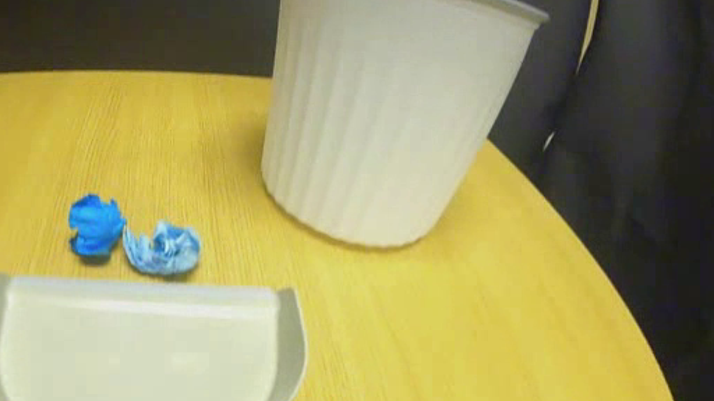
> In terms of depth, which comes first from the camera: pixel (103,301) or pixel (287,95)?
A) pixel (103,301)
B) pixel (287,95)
A
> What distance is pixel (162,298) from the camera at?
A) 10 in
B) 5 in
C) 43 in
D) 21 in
A
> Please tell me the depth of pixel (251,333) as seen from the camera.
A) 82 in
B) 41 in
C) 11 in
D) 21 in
C
